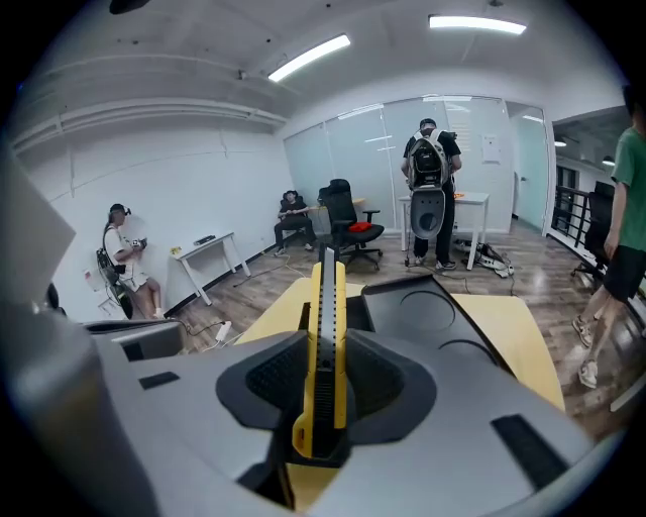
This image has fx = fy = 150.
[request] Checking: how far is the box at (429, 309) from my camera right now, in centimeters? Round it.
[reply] About 18 centimeters from the camera.
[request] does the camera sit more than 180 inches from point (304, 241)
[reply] No.
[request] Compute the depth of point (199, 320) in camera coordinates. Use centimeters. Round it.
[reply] 133 centimeters or so.
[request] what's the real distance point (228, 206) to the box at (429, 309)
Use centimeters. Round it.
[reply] Around 280 centimeters.
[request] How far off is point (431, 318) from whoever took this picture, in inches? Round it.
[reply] Point (431, 318) sits about 7 inches away.
